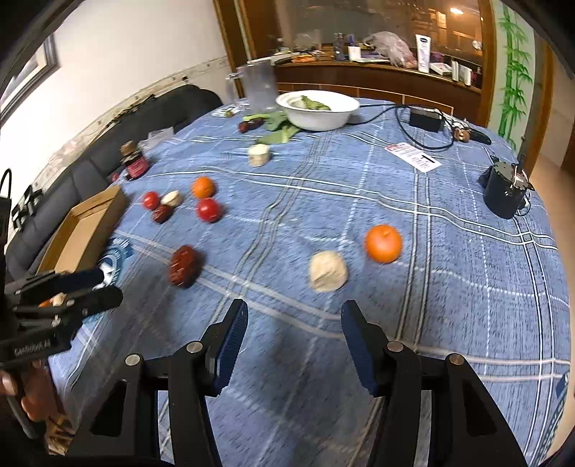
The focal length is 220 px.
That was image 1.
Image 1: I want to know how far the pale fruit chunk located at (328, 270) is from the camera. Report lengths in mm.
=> Depth: 160 millimeters.
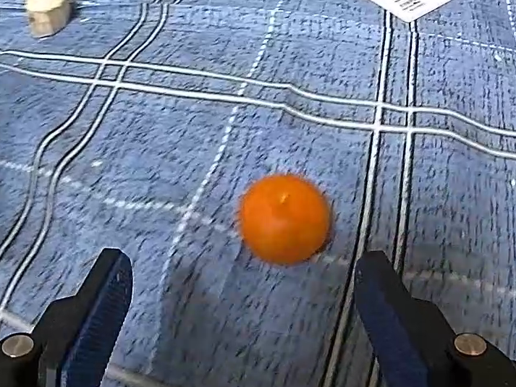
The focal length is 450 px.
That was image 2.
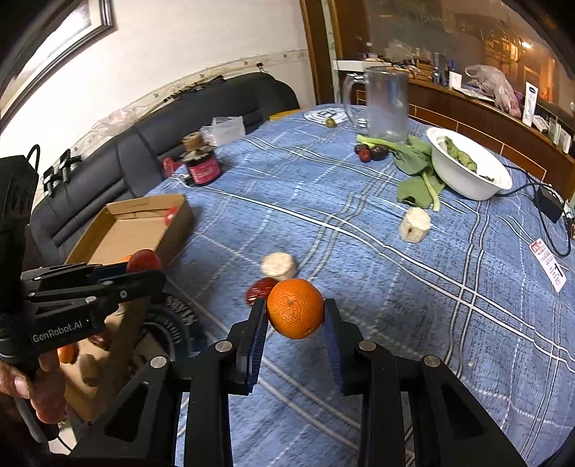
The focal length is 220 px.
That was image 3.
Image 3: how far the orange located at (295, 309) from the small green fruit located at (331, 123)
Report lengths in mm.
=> Around 451 millimeters.
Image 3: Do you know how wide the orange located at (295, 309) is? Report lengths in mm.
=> Around 28 millimeters across.
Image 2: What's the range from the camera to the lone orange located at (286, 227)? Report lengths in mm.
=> 152 millimeters or so.
